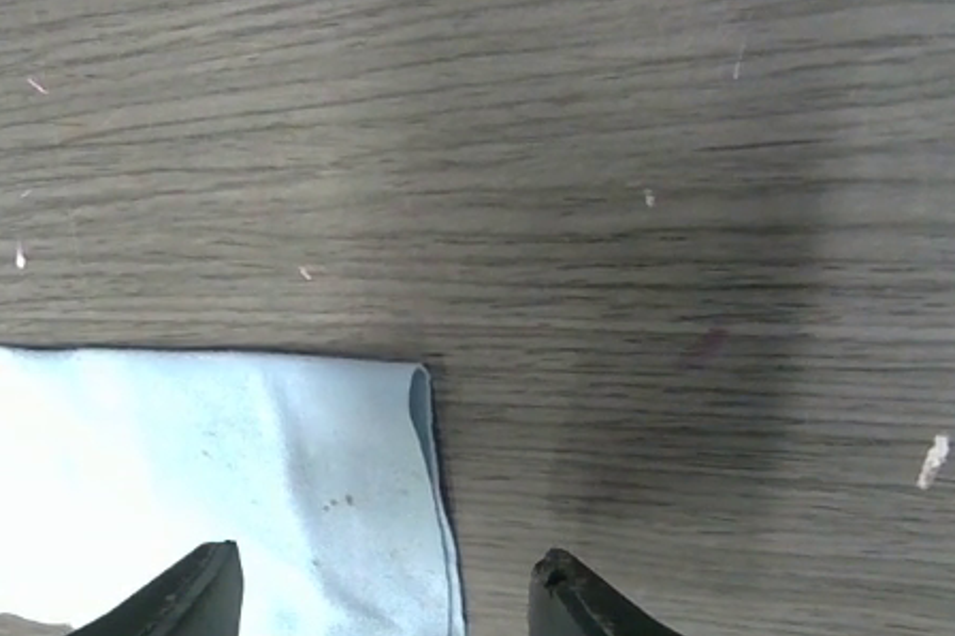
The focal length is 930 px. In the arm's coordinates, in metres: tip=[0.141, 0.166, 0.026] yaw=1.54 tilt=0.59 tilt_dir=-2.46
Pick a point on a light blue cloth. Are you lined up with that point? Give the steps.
Light blue cloth: pixel (71, 462)
Going straight down, the gripper lands at: (418, 521)
Error right in the image: about -0.077 m
Error up in the image: about -0.002 m
Image right, in the arm's axes = (cos(yaw), sin(yaw)) = (cos(1.54), sin(1.54)) = (0.031, 1.000)
Image up, in the arm's axes = (-sin(yaw), cos(yaw)) = (-1.000, 0.031)
Move = error right * image right + error up * image up = -0.077 * (0.031, 1.000) + (-0.002) * (-1.000, 0.031) = (0.000, -0.077) m
New position = tip + move = (0.141, 0.166) + (0.000, -0.077) = (0.141, 0.089) m
Distance to move = sqrt(0.000^2 + (-0.077)^2) = 0.077 m
Lined up (within 0.02 m)? 0.077 >= 0.02, so no
